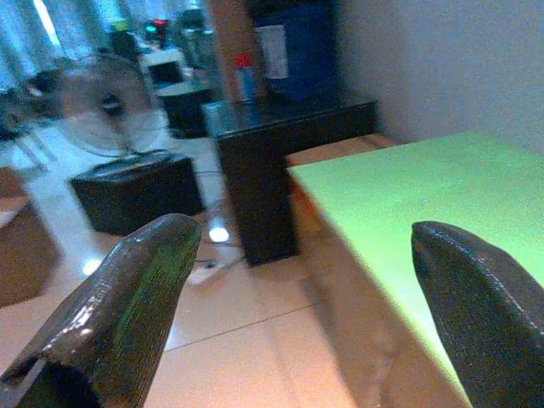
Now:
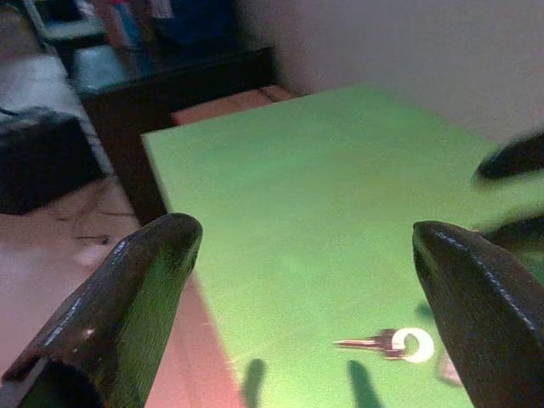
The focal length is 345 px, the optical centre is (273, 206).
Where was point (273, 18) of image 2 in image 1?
[378, 77]
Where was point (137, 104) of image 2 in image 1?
[259, 146]
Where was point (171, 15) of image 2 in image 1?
[286, 76]
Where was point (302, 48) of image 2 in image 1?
[406, 102]
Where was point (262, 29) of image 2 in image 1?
[365, 86]
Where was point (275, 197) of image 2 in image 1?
[420, 217]
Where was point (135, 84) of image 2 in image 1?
[261, 130]
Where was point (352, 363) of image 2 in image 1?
hidden
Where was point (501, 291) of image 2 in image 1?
on the gripper
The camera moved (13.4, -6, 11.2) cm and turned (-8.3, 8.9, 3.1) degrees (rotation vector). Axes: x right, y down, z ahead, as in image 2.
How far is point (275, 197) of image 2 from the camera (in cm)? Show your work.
Match in image 1: (420, 217)
Lens distortion: small
With the camera's turn undone = (420, 217) rotated by (8.3, -8.9, -3.1) degrees = (360, 161)
Shift in x = 360 - 275 = 85 px
Pixels from centre = 360 - 273 = 87 px
Depth = (focal length * move right - pixels from centre * move ahead) / shift = (345 * 13.4 - 87 * 11.2) / 85 = (4623 - 974.4) / 85 = 3648.6 / 85 = 42.9 cm
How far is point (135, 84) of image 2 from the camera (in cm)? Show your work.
Match in image 1: (261, 130)
Lens distortion: small
With the camera's turn undone = (261, 130) rotated by (8.3, -8.9, -3.1) degrees = (199, 76)
Shift in x = 199 - 135 = 64 px
Pixels from centre = 199 - 273 = -74 px
Depth = (focal length * move right - pixels from centre * move ahead) / shift = (345 * 13.4 - (-74) * 11.2) / 64 = (4623 - (-828.8)) / 64 = 5451.8 / 64 = 85.2 cm
